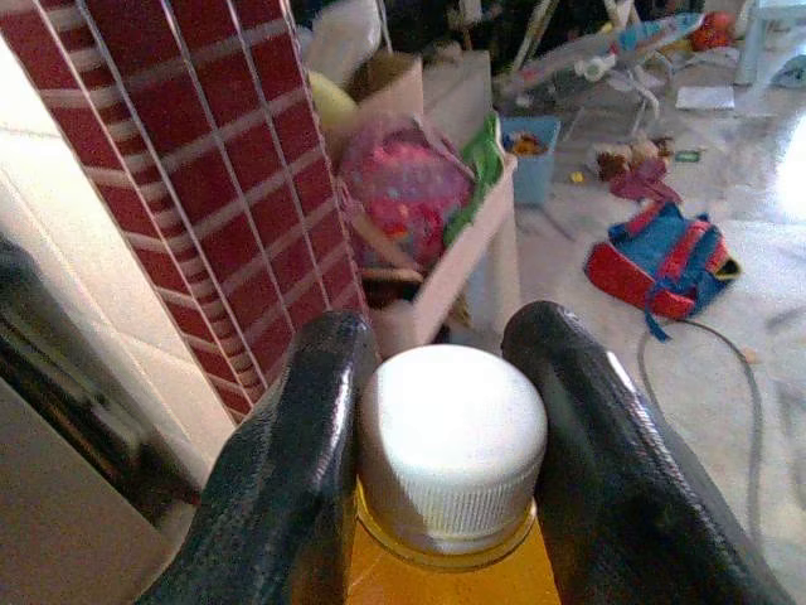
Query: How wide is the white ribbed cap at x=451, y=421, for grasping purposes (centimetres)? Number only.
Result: 2.5
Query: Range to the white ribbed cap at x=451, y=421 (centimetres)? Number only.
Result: 7.0
